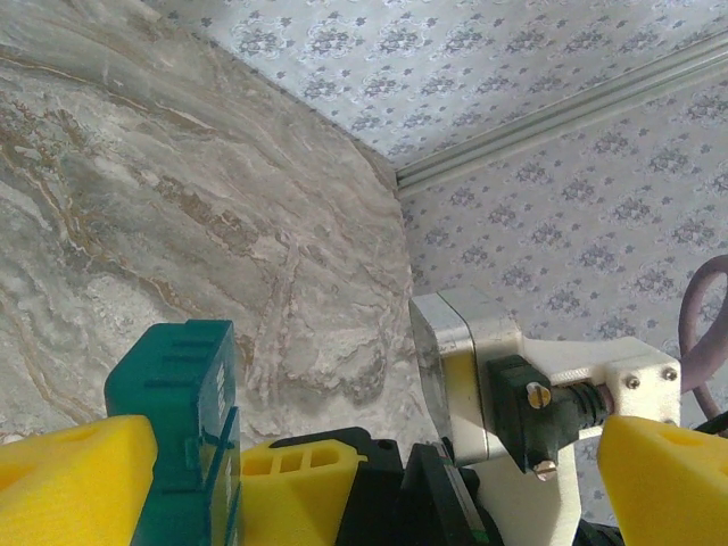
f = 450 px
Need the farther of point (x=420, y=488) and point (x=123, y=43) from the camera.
point (x=123, y=43)
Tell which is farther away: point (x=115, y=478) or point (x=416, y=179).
point (x=416, y=179)
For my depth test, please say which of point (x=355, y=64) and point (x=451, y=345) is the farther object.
point (x=355, y=64)
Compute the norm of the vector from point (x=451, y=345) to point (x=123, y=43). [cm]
45
